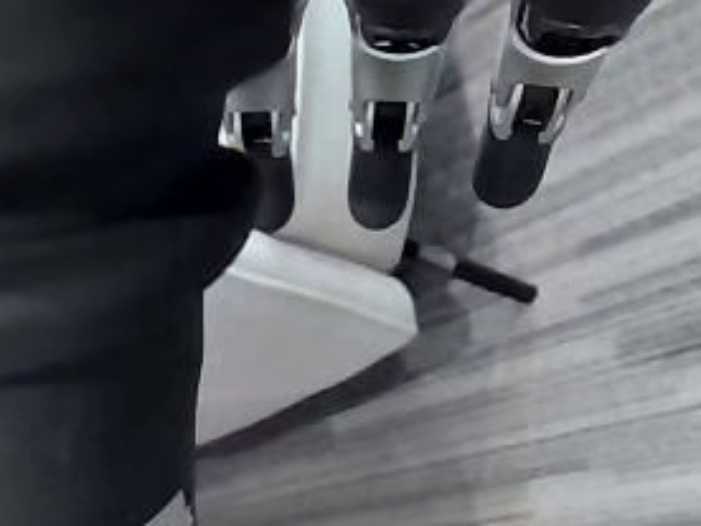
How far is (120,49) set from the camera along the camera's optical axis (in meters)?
0.052

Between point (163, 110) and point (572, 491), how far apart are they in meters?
0.702

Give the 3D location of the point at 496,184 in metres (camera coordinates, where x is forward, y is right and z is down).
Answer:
(0.189, 0.033, -0.018)

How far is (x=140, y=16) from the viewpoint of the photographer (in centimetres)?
5.2

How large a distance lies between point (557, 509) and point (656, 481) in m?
0.089

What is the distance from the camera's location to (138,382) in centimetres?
6.7

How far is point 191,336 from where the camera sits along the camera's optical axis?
0.073 metres

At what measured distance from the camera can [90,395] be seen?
0.064 m

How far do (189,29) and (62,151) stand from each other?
12mm

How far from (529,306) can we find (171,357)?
0.722m

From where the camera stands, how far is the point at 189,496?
0.275 ft

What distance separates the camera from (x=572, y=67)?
0.479 feet

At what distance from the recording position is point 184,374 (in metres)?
0.073

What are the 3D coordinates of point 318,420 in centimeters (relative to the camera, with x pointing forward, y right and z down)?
(90.8, -3.8, 18.9)

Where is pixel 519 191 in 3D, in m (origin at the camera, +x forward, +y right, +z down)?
(0.190, 0.039, -0.016)

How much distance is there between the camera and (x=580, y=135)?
77.5 cm

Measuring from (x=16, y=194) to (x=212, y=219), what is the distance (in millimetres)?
18
